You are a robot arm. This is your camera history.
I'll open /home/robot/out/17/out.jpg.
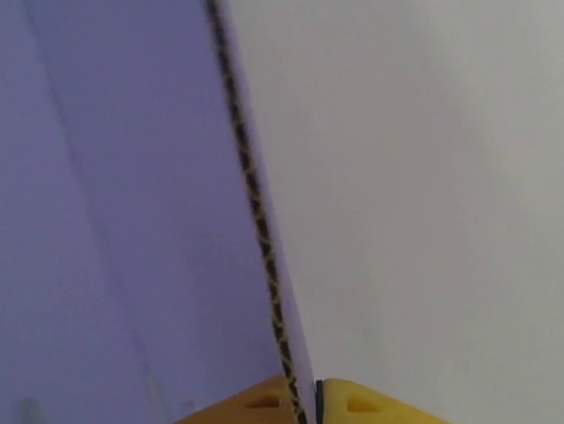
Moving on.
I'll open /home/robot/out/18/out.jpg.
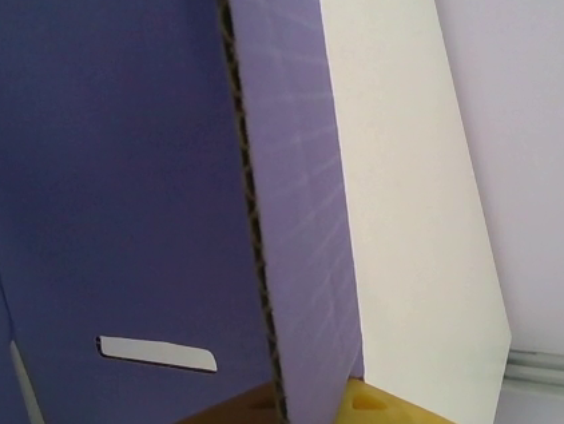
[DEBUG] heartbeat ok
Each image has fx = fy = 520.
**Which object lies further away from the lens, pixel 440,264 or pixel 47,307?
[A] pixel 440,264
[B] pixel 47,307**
[A]

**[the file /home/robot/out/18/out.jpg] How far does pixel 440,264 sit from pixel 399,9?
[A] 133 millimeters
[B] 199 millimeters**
[B]

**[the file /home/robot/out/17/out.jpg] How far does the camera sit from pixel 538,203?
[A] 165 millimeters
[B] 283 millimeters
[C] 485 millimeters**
[B]

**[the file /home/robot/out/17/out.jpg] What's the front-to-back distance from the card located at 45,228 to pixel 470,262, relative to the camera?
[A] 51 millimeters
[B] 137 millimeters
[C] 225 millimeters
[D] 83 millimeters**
[A]

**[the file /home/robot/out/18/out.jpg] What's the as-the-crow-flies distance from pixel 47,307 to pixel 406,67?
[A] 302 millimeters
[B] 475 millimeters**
[A]

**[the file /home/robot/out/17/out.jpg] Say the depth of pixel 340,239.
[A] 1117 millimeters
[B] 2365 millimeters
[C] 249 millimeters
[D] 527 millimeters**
[C]

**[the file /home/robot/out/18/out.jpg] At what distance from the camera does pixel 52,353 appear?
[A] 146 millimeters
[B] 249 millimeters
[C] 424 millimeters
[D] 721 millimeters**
[A]

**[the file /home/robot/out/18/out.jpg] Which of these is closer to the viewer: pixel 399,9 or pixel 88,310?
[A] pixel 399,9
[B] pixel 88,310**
[B]

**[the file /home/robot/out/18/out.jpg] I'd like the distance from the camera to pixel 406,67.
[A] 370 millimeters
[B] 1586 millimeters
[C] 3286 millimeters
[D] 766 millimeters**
[A]

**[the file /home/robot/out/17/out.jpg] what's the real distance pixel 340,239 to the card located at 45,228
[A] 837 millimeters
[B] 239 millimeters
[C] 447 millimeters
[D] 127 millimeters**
[D]

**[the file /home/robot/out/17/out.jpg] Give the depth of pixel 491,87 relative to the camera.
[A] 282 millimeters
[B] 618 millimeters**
[A]

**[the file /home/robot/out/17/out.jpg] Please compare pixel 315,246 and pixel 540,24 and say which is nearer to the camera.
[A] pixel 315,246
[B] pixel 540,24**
[A]

